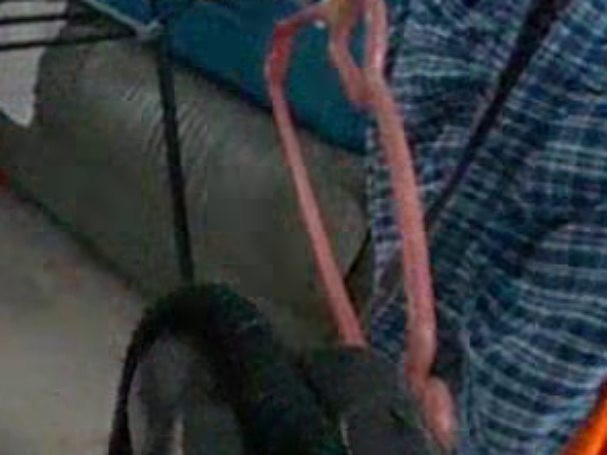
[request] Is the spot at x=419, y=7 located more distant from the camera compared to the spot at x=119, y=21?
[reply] no
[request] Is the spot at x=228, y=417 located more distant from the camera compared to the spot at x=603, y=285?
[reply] no
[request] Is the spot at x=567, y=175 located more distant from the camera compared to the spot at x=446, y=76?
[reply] no
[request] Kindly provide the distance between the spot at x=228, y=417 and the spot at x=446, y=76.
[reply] 0.586 m
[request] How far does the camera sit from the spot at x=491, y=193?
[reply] 0.589 m
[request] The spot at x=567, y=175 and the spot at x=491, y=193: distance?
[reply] 0.061 m
